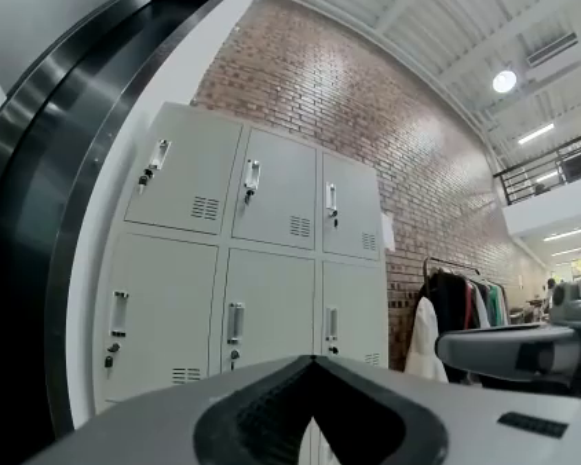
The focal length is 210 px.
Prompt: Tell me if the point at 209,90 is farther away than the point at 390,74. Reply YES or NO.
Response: NO

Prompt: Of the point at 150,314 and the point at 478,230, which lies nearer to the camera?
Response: point at 150,314

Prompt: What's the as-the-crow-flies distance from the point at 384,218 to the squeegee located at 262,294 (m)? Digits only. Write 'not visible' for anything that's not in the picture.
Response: not visible

